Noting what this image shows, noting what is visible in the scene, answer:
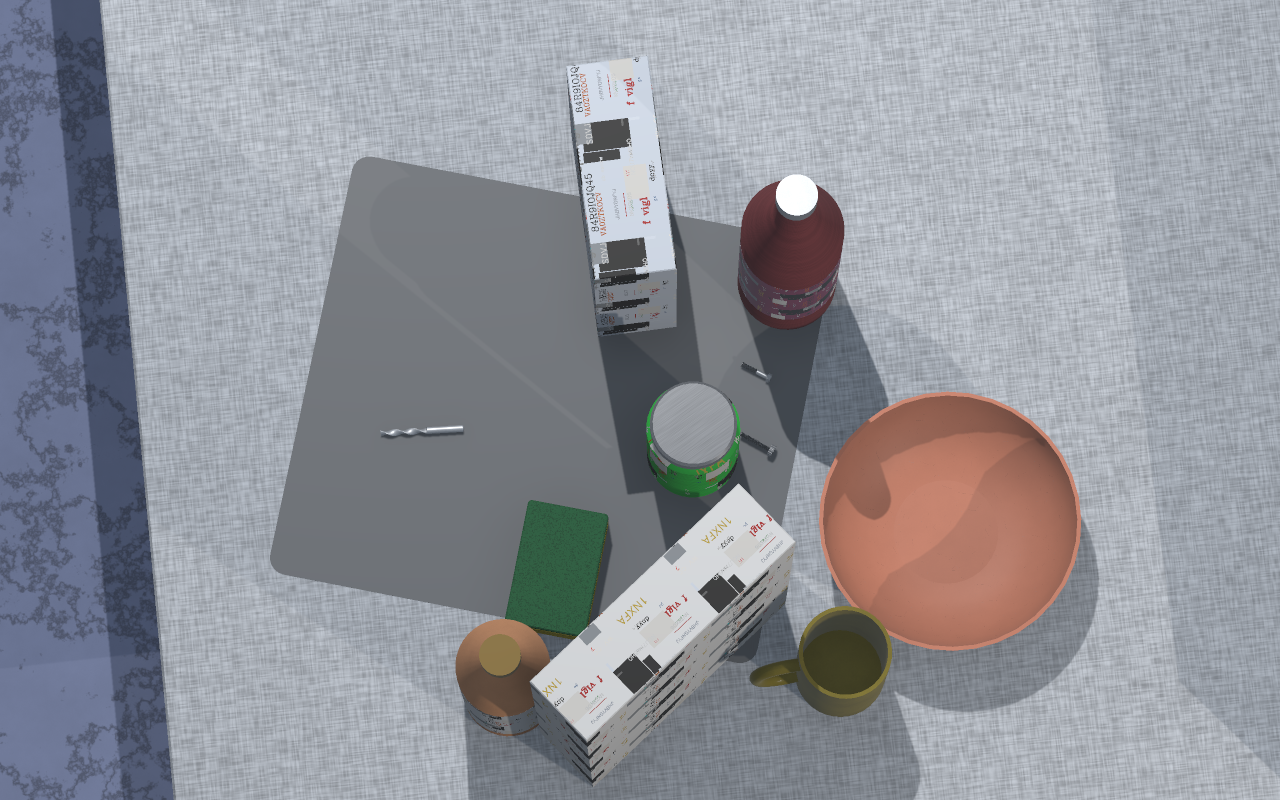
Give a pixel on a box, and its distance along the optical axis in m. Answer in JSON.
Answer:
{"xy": [664, 635], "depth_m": 3.437}

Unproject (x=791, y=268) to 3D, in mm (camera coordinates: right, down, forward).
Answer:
(110, -96, 3599)

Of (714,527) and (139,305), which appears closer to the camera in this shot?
(714,527)

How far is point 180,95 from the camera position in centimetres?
383.0

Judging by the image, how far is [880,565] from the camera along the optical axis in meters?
3.753

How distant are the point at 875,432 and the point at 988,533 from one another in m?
0.118

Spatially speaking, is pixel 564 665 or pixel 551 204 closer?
pixel 564 665

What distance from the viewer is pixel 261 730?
147.25 inches

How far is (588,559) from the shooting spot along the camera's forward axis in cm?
373.3

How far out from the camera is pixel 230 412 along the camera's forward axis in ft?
12.417

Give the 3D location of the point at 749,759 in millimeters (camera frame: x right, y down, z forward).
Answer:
(83, 272, 3734)

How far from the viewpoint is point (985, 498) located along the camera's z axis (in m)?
3.766

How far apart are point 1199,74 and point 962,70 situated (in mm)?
184

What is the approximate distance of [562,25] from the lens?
3.839m

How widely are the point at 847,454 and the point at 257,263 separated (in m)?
0.481

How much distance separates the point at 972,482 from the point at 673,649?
0.420 meters

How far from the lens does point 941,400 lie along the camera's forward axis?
373.4 cm
